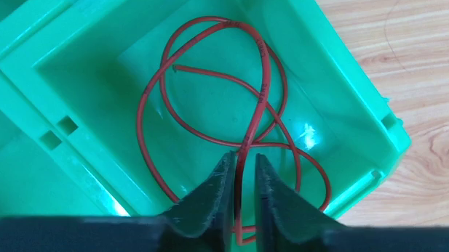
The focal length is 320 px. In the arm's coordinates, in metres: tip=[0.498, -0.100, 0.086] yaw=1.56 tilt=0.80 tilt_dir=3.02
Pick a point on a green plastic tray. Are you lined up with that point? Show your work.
Green plastic tray: at (9, 171)
Going straight down, the gripper lands at: (233, 139)
Offset right in the image ~ -0.145 m
Offset up in the image ~ -0.021 m
Image right, in the arm's axes = (cos(yaw), sin(yaw)) = (cos(1.56), sin(1.56)) = (0.011, 1.000)
Image up, in the arm's axes = (-sin(yaw), cos(yaw)) = (-1.000, 0.011)
Move = offset right * image right + offset up * image up = -0.145 * (0.011, 1.000) + (-0.021) * (-1.000, 0.011) = (0.019, -0.145) m
New position = tip + move = (0.498, -0.100) + (0.019, -0.145) = (0.517, -0.245) m
Length of the move = sqrt(0.019**2 + (-0.145)**2) = 0.146 m
Lined up (within 0.02 m)? 0.146 >= 0.02, so no
